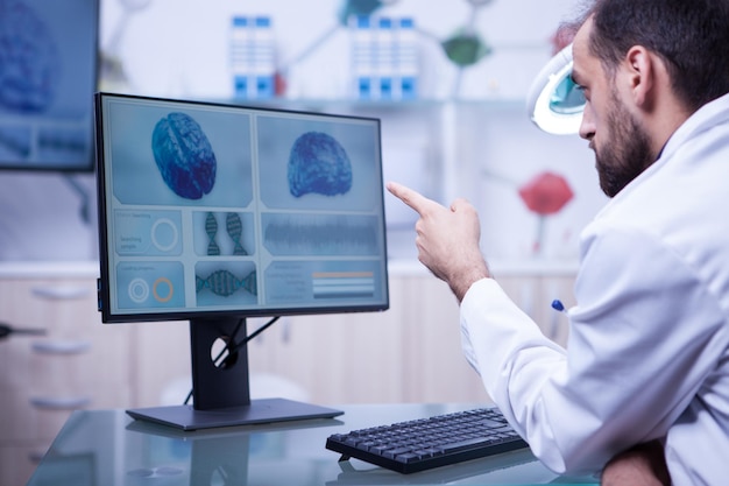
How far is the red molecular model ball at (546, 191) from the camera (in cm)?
358.6
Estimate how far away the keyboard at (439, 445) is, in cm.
108.9
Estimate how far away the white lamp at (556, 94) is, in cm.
144.0
